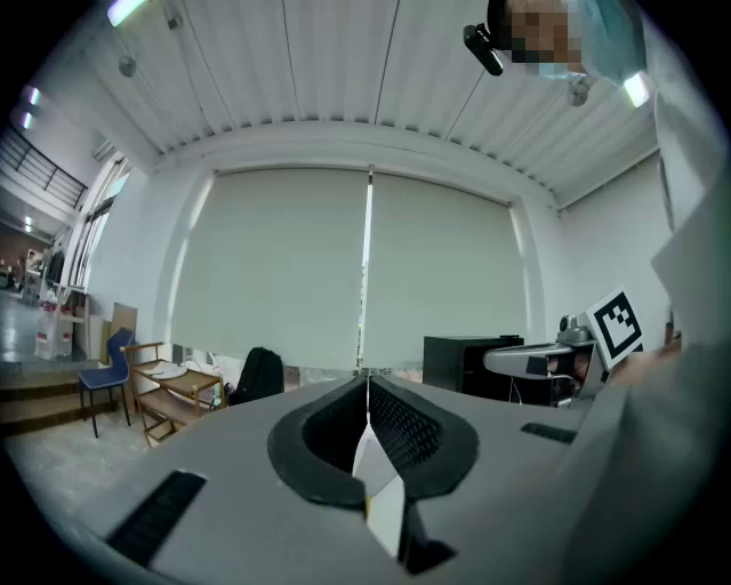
### farther from camera: the point at (x=272, y=240) than the black backpack @ (x=257, y=374)? Return JSON.
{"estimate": true}

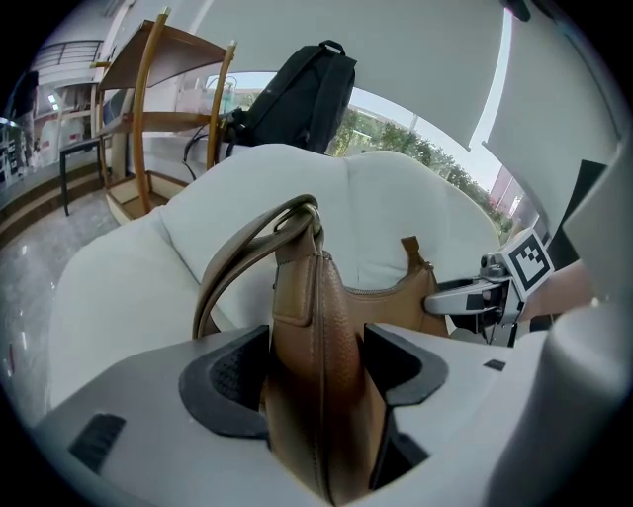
### farther from camera: the point at (x=404, y=232) than the point at (x=226, y=143)? Return JSON.
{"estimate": false}

